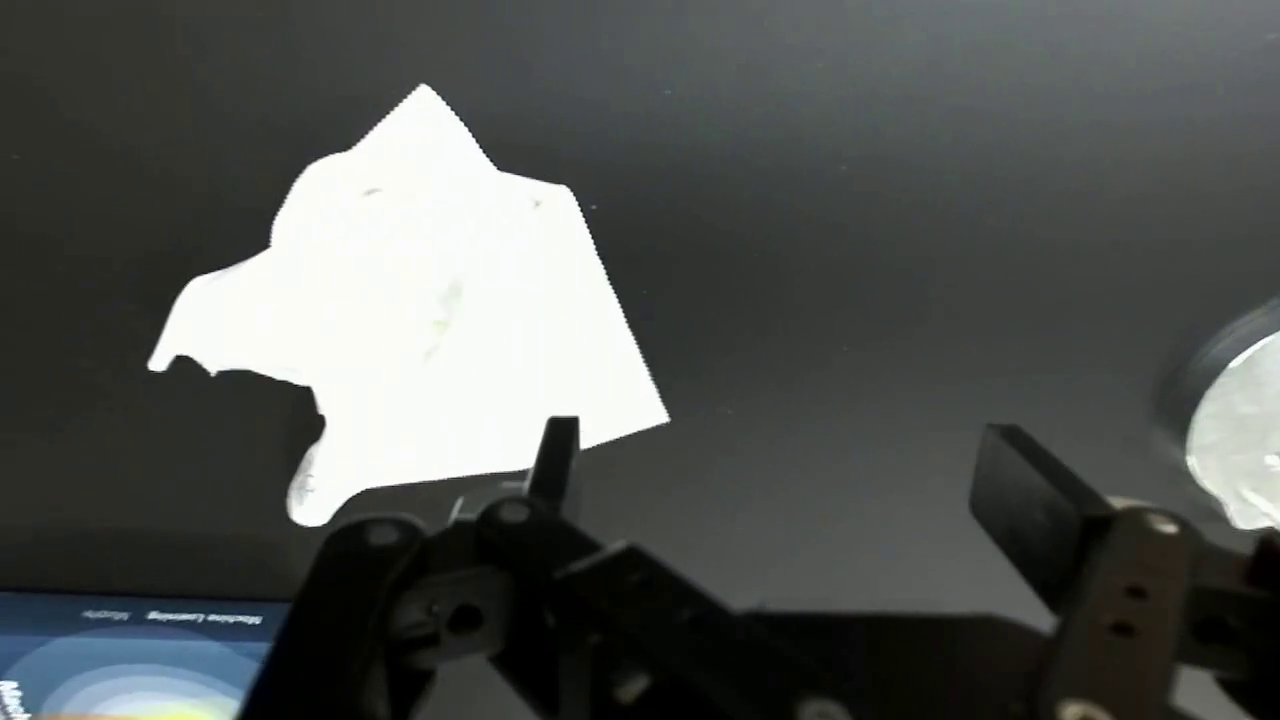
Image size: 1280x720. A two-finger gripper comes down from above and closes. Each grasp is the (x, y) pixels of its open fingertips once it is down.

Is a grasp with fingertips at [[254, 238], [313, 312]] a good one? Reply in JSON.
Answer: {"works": false, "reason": "slips"}

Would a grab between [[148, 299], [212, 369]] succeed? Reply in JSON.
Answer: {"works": true}

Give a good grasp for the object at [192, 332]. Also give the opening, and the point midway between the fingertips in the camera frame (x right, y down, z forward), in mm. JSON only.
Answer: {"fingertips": [[142, 290], [223, 366]], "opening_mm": 60, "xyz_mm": [-271, -20, 433]}

